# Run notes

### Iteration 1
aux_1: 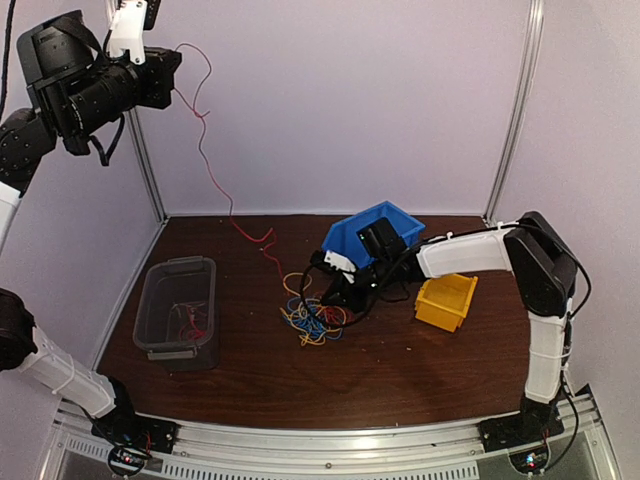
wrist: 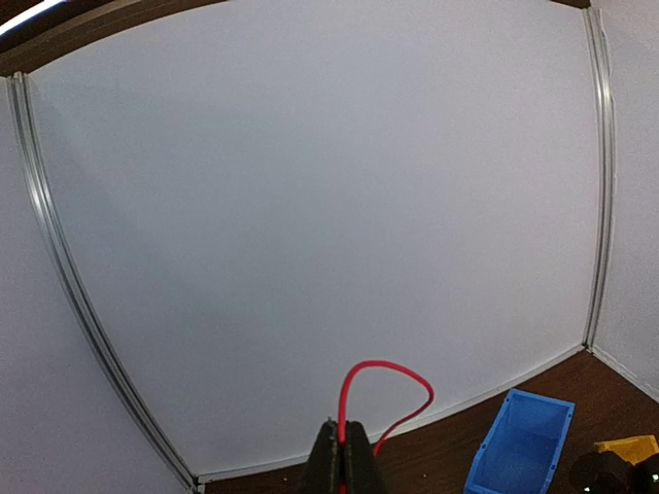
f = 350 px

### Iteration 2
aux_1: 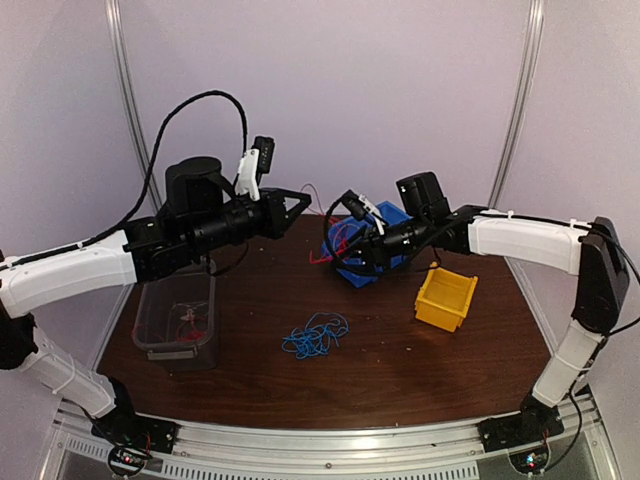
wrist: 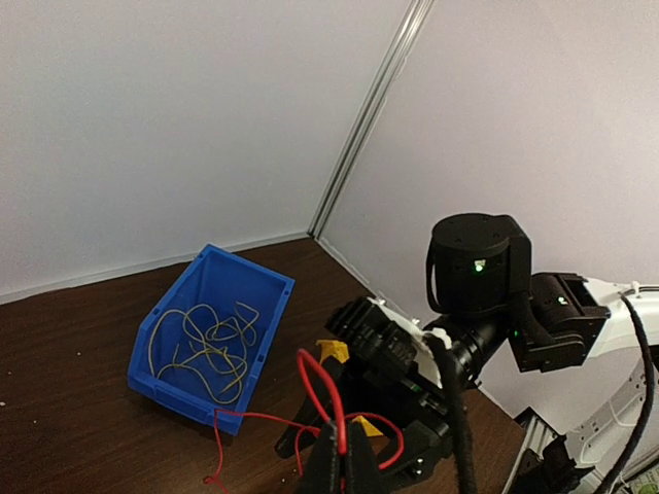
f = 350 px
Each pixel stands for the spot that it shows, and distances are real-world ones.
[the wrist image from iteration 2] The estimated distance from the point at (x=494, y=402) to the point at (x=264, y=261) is 583 mm.
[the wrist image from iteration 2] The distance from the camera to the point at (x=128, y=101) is 396 mm.
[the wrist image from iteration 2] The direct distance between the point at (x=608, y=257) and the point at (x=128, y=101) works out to 840 mm.
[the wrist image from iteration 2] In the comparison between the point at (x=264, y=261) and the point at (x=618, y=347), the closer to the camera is the point at (x=618, y=347).
